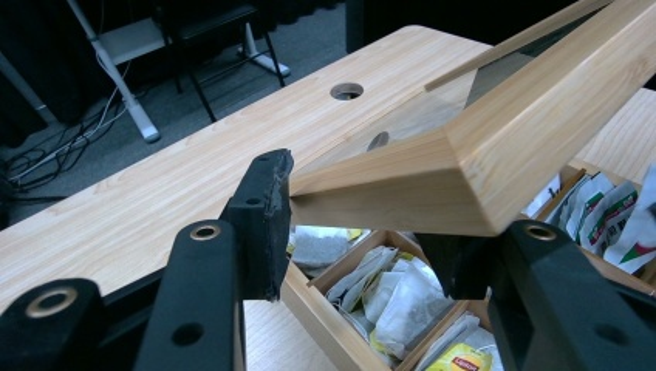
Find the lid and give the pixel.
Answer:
(494, 146)

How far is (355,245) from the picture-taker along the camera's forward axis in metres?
0.226

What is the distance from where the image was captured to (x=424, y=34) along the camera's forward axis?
61.4 cm

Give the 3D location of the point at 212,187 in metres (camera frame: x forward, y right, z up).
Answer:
(0.386, -0.133, -0.002)

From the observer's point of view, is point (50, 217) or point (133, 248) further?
point (50, 217)

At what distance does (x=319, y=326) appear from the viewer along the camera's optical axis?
20.4 cm

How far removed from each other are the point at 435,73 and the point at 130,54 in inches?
69.31

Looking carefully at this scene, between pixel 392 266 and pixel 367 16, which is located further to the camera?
pixel 367 16

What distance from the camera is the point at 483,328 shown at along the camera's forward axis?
0.197 metres

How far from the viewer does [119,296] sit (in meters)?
0.068

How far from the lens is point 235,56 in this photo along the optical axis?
7.201 ft

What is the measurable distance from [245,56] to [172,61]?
0.430m

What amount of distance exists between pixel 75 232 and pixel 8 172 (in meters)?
1.714

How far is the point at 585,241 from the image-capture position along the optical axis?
0.701 ft

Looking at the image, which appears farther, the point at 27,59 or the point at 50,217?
the point at 27,59

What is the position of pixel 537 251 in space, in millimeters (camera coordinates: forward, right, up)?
(68, 43, -13)

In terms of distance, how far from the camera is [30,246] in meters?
0.351

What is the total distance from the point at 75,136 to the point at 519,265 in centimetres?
209.9
